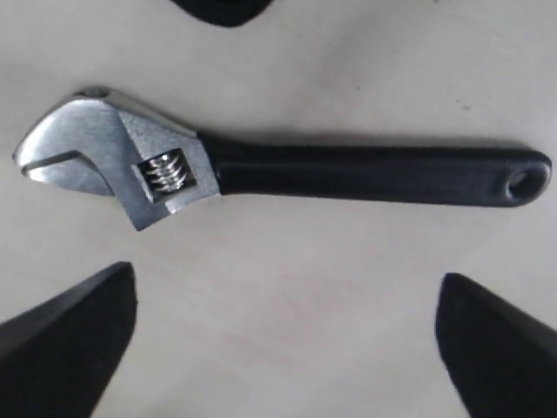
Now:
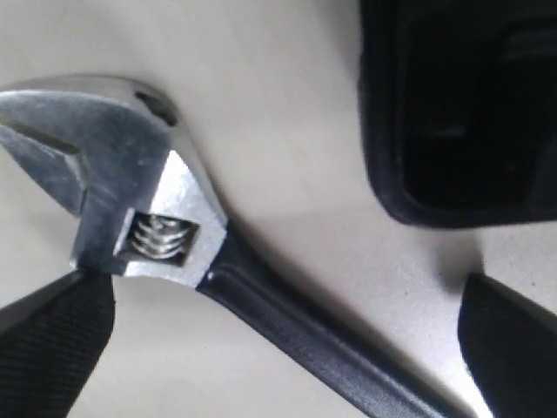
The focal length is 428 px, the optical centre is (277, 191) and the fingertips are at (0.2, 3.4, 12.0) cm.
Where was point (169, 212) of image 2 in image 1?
[155, 151]
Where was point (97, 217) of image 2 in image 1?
[122, 186]
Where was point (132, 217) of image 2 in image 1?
[139, 170]
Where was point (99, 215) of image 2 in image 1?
[121, 184]
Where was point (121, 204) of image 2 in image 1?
[125, 167]
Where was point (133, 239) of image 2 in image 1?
[154, 186]
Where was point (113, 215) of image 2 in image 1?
[128, 178]
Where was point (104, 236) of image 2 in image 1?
[135, 196]
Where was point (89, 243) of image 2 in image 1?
[132, 207]
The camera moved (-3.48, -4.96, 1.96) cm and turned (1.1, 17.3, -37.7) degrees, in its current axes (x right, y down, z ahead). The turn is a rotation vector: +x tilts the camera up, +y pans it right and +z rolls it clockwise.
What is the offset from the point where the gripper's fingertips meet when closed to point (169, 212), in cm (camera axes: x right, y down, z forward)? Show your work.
Match in image 1: (155, 151)
Lens distortion: small
Corrected for the turn = (155, 151) rotated by (-1.1, -17.3, 37.7) degrees = (65, 35)
Parallax in y = 35 − 212 = -177 px
Pixels from centre = 35 − 191 = -156 px
Depth = (focal length × move down − pixels from centre × move ahead) ÷ parallax = (428 × (-4.96) − (-156) × 1.96) ÷ (-177) = (-2122.88 − (-305.76)) ÷ (-177) = -1817.12 ÷ (-177) = 10.3 cm
Right of the camera = (x − centre x) × depth ÷ focal length = (169 − 277) × 10.3 ÷ 428 = -2.6 cm
Down from the camera = (y − centre y) × depth ÷ focal length = (212 − 191) × 10.3 ÷ 428 = 0.5 cm
Offset = (right, down, depth) − fingertips = (-2.6, 0.5, 10.3) − (0.2, 3.4, 12.0) = (-2.8, -2.9, -1.7) cm
If I closed now, would that point be between the fingertips? no
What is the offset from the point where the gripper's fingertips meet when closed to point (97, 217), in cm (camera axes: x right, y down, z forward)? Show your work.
Match in image 1: (122, 186)
Lens distortion: small
Corrected for the turn = (122, 186) rotated by (-1.1, -17.3, 37.7) degrees = (5, 39)
Parallax in y = 39 − 217 = -178 px
Pixels from centre = 39 − 191 = -152 px
Depth = (focal length × move down − pixels from centre × move ahead) ÷ parallax = (428 × (-4.96) − (-152) × 1.96) ÷ (-178) = (-2122.88 − (-297.92)) ÷ (-178) = -1824.96 ÷ (-178) = 10.3 cm
Right of the camera = (x − centre x) × depth ÷ focal length = (97 − 277) × 10.3 ÷ 428 = -4.3 cm
Down from the camera = (y − centre y) × depth ÷ focal length = (217 − 191) × 10.3 ÷ 428 = 0.6 cm
Offset = (right, down, depth) − fingertips = (-4.3, 0.6, 10.3) − (0.2, 3.4, 12.0) = (-4.5, -2.8, -1.7) cm
If I closed now, would that point be between the fingertips? no
